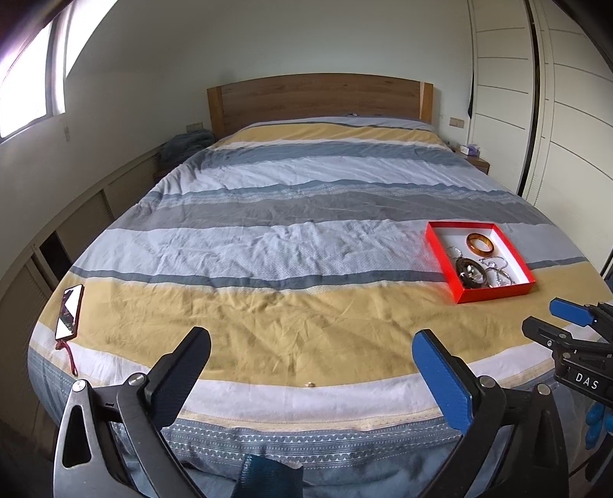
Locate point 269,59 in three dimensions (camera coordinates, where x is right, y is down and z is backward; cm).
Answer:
(-30.0, -149.3, -141.0)

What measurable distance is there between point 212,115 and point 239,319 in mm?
1899

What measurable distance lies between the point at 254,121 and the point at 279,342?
6.053ft

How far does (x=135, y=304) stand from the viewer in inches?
13.78

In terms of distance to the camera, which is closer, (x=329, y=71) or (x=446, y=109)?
(x=329, y=71)

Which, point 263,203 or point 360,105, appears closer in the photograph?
point 263,203

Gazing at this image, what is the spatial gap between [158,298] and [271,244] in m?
0.252

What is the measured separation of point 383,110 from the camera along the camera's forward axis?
161.9cm

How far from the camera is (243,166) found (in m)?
0.985

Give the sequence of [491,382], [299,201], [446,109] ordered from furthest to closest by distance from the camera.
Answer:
1. [446,109]
2. [299,201]
3. [491,382]

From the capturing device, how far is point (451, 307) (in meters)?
0.316

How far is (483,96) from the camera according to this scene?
1.318 m

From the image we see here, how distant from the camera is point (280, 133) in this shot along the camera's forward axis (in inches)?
54.60

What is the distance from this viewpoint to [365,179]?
0.769 metres

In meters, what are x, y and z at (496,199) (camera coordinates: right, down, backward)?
(0.704, -0.197, -0.665)

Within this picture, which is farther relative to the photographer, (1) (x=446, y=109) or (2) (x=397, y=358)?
(1) (x=446, y=109)

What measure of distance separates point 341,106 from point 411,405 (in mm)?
1927

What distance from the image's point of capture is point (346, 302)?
0.359 m

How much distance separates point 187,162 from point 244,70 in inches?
41.81

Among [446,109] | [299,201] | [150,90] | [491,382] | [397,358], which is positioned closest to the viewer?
[491,382]

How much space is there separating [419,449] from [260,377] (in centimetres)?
21.6

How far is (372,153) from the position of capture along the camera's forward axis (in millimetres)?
1075

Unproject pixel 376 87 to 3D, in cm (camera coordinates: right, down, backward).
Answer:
(54.1, -129.2, -151.4)
